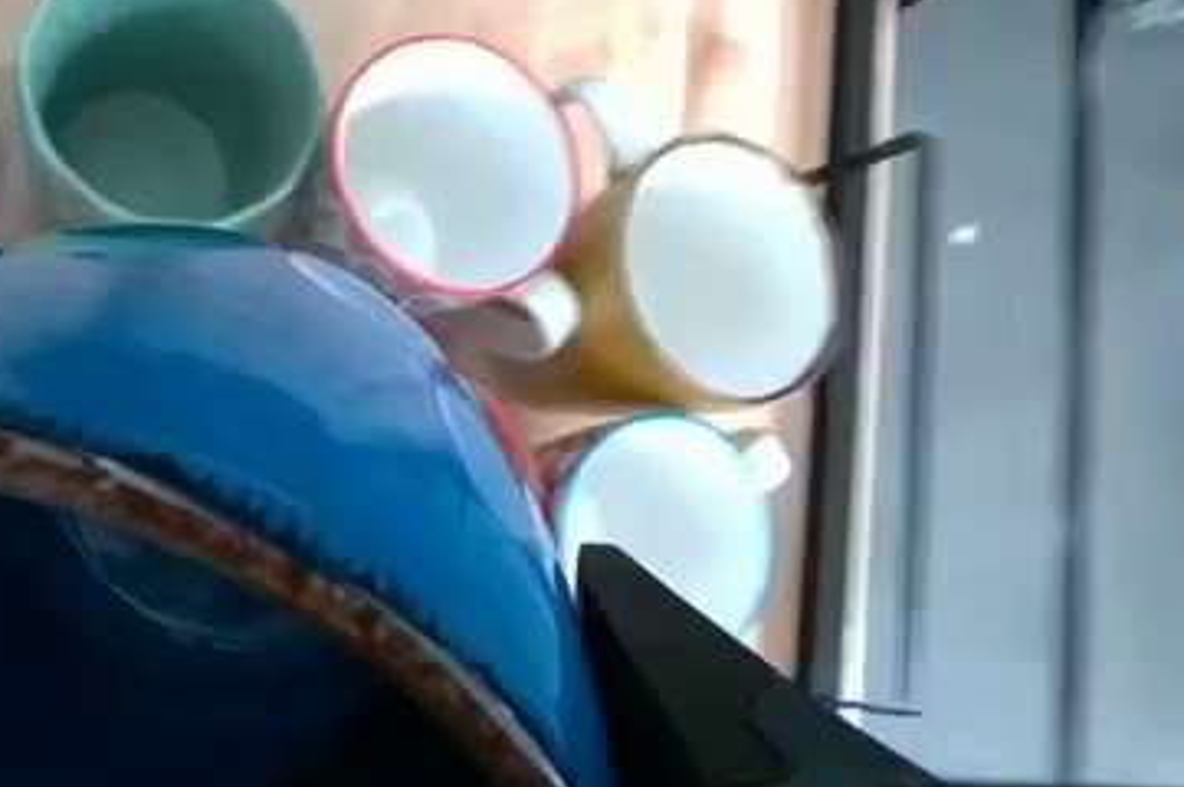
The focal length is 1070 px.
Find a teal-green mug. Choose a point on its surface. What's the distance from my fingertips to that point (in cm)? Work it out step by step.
Where the fingertips would meet: at (547, 599), depth ≈ 10.9 cm
Teal-green mug: at (165, 63), depth ≈ 35.2 cm
Forward = object depth - fingertip depth = 35.2 - 10.9 = 24.3 cm
Right of the fingertips ≈ -10.2 cm
Down from the fingertips ≈ -13.5 cm
Total distance = √(forward² + right² + down²) = √(24.3² + (-10.2)² + (-13.5)²) = 29.6 cm
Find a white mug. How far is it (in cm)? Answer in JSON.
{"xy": [660, 483], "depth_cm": 35.4}
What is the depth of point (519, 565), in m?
0.086
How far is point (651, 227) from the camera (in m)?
0.355
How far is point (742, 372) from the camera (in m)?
0.362
